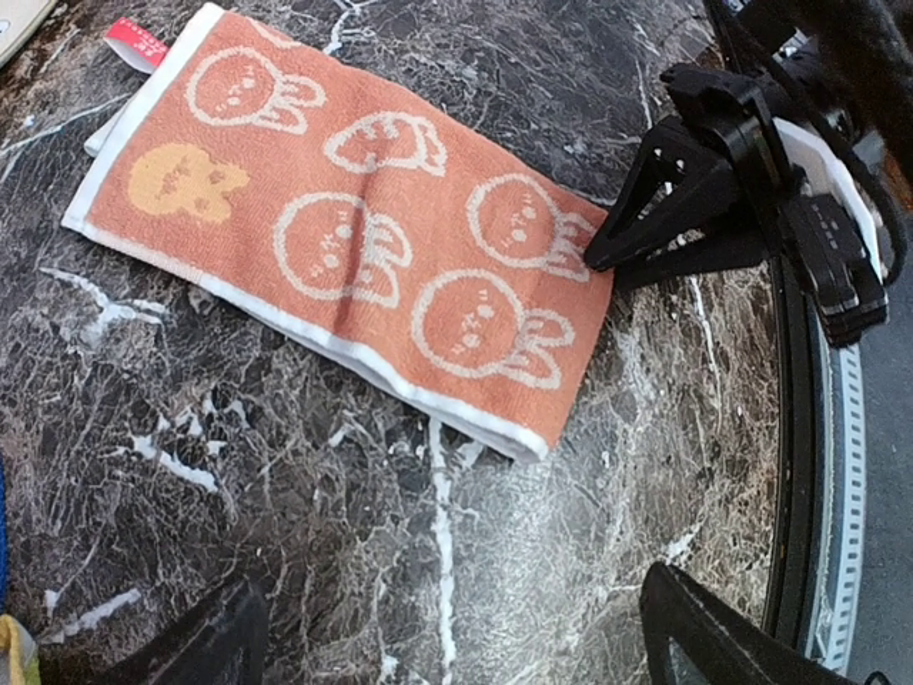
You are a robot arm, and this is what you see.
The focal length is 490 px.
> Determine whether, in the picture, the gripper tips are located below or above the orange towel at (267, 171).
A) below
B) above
A
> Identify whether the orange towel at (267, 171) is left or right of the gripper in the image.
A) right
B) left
B
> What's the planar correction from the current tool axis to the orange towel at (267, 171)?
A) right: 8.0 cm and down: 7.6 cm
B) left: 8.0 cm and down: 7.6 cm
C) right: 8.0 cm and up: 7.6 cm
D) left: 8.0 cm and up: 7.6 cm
D
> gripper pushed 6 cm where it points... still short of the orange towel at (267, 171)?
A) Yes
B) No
A
